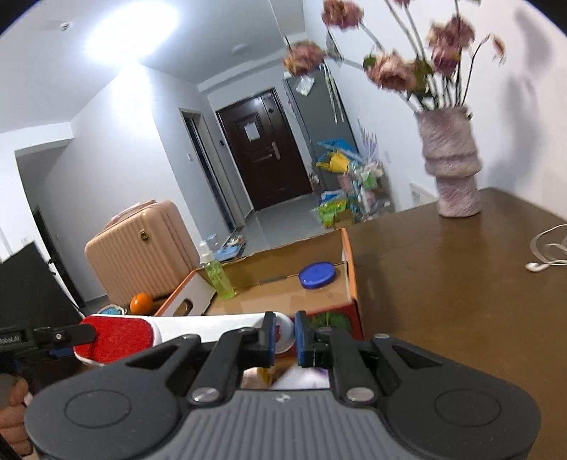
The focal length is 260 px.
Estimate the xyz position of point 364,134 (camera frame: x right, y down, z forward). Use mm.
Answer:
(723, -1095, 2136)

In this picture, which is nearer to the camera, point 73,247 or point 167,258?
point 167,258

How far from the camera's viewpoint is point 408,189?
1.477m

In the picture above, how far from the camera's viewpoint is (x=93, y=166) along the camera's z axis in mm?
2599

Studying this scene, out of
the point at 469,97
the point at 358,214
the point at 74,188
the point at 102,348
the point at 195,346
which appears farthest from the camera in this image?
the point at 74,188

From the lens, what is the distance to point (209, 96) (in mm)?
4117

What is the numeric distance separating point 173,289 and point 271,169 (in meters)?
4.344

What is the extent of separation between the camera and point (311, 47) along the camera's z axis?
0.327m

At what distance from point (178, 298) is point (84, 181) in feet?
11.484

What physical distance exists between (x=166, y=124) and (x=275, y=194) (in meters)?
2.560

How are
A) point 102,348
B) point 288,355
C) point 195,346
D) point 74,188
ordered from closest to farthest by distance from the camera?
point 195,346 < point 102,348 < point 288,355 < point 74,188

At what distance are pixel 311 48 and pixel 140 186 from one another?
295.2 cm

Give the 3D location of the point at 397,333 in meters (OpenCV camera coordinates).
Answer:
(0.137, 0.095, 0.291)

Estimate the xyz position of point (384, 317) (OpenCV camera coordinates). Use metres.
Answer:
(0.132, 0.082, 0.325)

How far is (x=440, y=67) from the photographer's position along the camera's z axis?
30.0 cm

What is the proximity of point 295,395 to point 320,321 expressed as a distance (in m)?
0.230

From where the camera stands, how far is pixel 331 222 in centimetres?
282.7

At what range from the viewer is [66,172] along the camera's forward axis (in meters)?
2.650

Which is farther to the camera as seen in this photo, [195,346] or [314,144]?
[314,144]

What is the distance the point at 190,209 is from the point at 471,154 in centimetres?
283.7

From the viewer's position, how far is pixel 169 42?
80.14 inches

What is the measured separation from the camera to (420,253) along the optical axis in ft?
1.395

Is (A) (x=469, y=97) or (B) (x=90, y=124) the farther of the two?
(B) (x=90, y=124)
